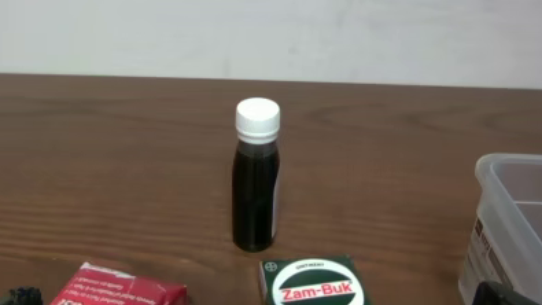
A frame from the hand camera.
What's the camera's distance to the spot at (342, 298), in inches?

That's 10.9 in.

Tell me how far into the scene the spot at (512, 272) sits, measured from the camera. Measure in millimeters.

It's roughly 242 mm from the lens.

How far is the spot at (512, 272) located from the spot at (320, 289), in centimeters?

Roughly 10.7 cm in a straight line.

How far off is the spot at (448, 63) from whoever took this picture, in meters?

Roughly 0.601 m from the viewpoint.

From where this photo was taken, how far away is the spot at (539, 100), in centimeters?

It's about 59.4 cm away.

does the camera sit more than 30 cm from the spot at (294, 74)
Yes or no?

yes

